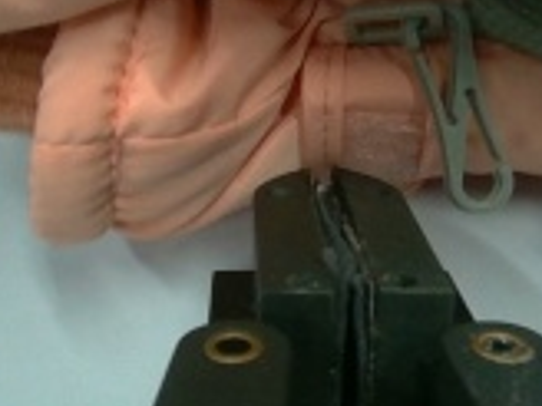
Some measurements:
**Question:** What's the camera depth reading for the spot at (x=242, y=103)?
**Answer:** ~11.7 centimeters

**Question:** Along the viewing direction, how far away is the spot at (x=375, y=163)?
**Answer:** ~12.3 centimeters

**Question:** depth check: the spot at (x=8, y=163) vs the spot at (x=242, y=150), which is farther
**Answer:** the spot at (x=8, y=163)

**Question:** Which of these two is further from the camera: the spot at (x=18, y=153), the spot at (x=391, y=34)?
**Answer:** the spot at (x=18, y=153)

**Question:** Range to the spot at (x=190, y=37)?
**Answer:** ~11.3 centimeters

**Question:** how far apart the spot at (x=18, y=153) and the spot at (x=391, y=34)
**Answer:** ~8.0 centimeters

